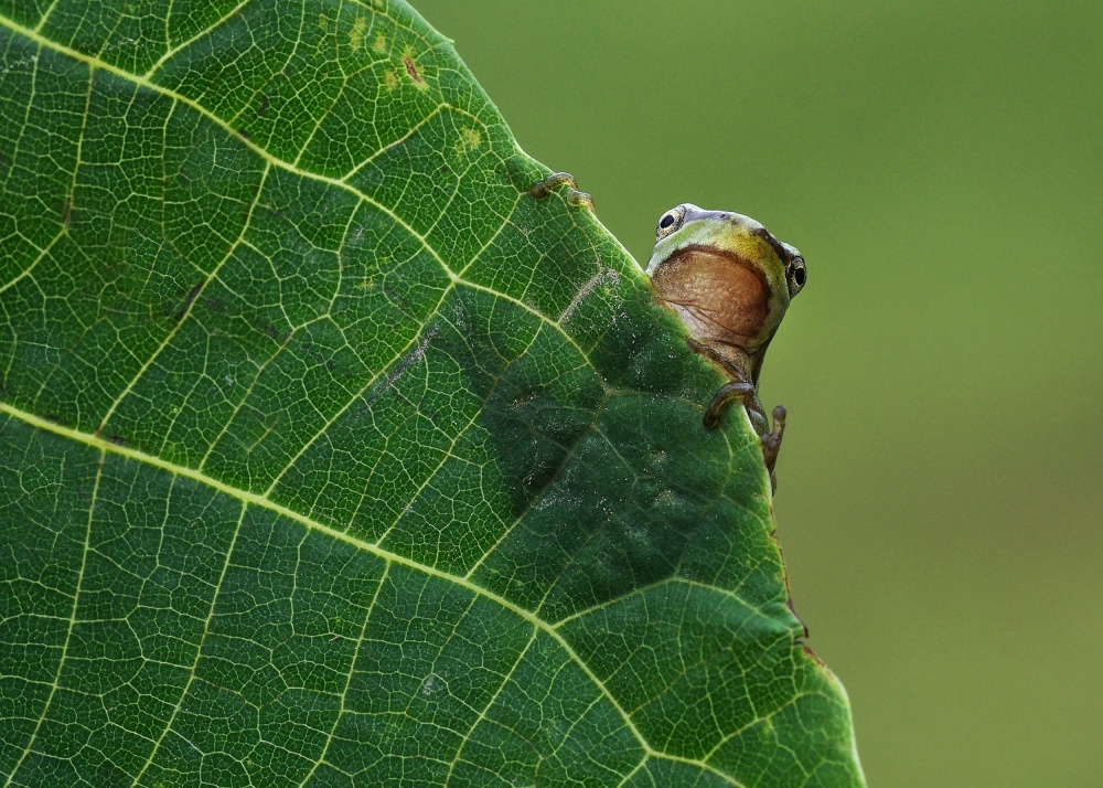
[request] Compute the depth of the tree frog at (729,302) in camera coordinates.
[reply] Around 5.1 inches
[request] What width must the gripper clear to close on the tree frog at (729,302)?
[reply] Around 0.4 inches
